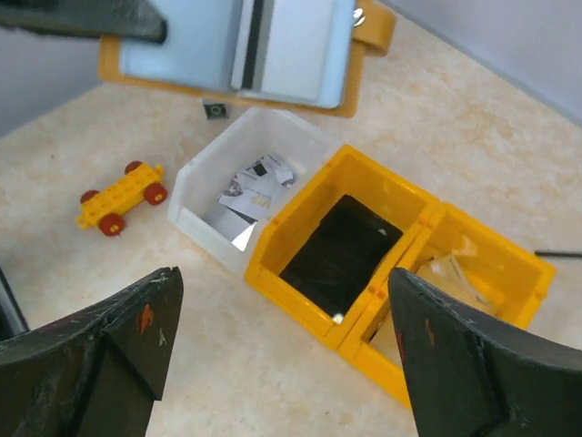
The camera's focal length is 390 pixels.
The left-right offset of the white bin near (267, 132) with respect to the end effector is 3 centimetres to the left.
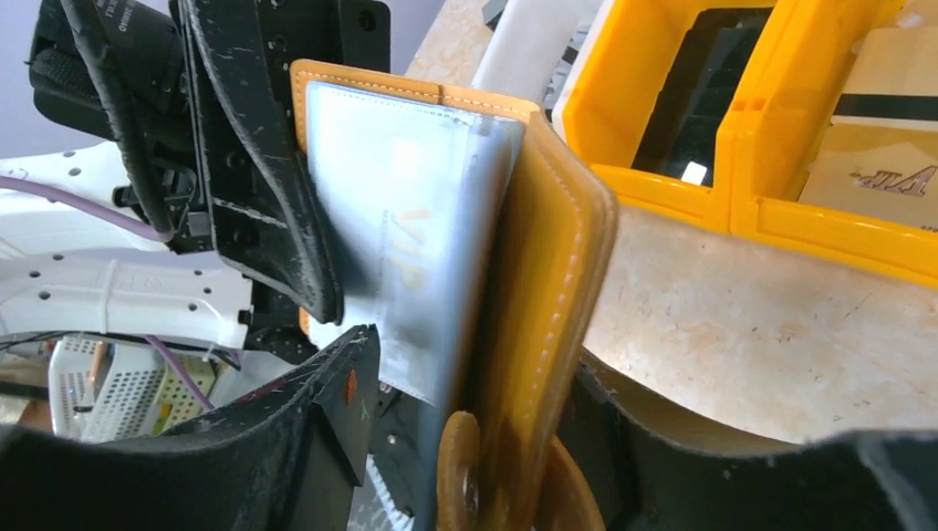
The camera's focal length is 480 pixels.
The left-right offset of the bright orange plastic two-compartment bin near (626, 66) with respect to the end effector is 12 centimetres to the right.
